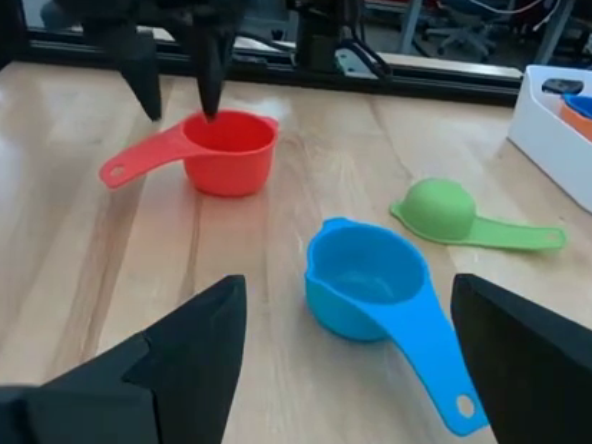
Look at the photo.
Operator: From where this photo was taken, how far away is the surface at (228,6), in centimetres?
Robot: Around 30.1 centimetres.
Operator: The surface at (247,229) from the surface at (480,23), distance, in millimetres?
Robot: Roughly 3759 millimetres in a straight line.
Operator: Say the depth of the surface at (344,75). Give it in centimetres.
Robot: It's about 56.8 centimetres away.
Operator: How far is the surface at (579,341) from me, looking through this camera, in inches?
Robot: Looks like 2.8 inches.
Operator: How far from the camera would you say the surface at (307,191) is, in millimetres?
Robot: About 387 millimetres.
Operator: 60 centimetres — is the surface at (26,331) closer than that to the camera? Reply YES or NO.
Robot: YES
